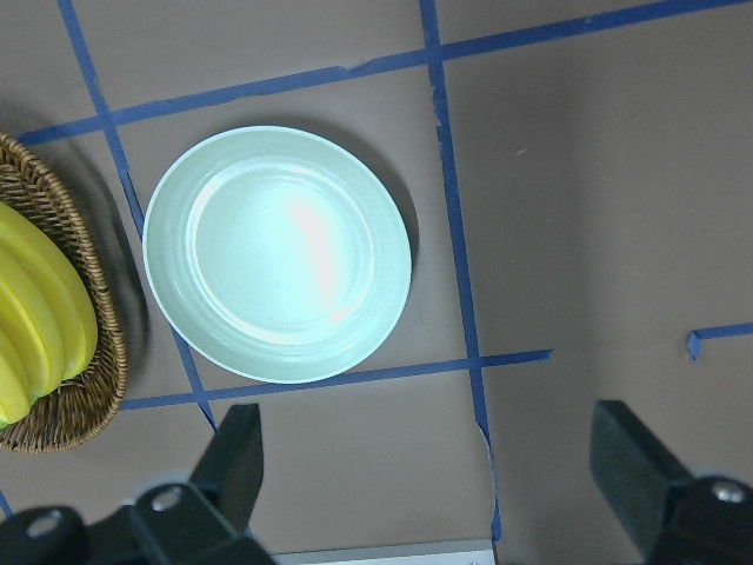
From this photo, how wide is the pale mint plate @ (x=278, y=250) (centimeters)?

Around 19.6 cm.

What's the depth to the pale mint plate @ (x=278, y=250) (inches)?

Around 16.4 in.

